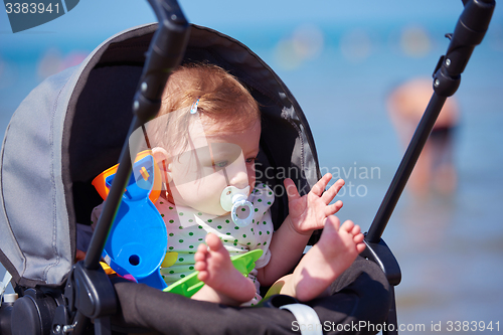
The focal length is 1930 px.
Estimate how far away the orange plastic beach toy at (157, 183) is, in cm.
229.6
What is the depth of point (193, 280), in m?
2.23
